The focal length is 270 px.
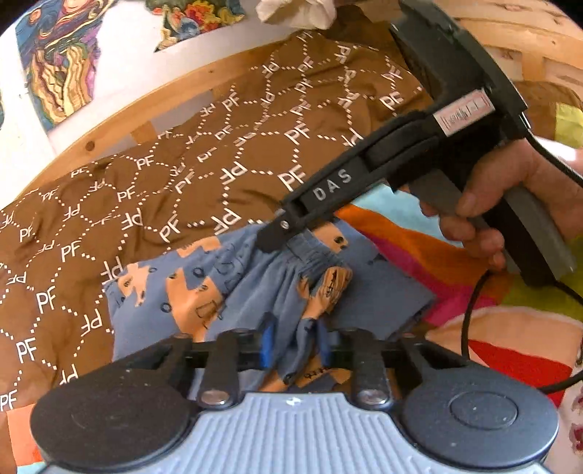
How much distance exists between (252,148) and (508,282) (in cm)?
31.1

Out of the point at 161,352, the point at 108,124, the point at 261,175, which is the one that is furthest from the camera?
the point at 108,124

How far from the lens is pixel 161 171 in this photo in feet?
1.285

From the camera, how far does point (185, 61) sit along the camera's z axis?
45.3 centimetres

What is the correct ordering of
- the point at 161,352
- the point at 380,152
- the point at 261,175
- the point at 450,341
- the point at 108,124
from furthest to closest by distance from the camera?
the point at 108,124 → the point at 261,175 → the point at 450,341 → the point at 380,152 → the point at 161,352

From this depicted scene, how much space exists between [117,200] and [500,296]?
487 millimetres

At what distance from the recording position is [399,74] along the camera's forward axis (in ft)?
1.035

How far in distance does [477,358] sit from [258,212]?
9.52 inches

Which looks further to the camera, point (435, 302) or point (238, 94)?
point (238, 94)

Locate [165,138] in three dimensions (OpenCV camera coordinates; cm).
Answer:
(-23.9, -21.2, 42.8)

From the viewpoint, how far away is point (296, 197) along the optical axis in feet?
0.400

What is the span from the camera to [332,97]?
34.3cm

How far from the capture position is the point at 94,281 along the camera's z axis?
0.836 ft

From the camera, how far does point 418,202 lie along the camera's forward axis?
24.1cm

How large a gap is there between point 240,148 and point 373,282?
0.818ft

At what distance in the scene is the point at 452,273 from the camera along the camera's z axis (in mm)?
172

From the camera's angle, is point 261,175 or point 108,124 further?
point 108,124

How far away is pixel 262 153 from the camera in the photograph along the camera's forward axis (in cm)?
31.4

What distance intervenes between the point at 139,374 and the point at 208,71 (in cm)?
56.5

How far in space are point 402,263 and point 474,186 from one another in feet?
0.288

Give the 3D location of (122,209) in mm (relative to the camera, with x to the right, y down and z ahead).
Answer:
(-243, -60, 322)

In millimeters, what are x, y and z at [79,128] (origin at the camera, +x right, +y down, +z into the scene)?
(-451, -259, 385)

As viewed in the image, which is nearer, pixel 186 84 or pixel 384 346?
pixel 384 346
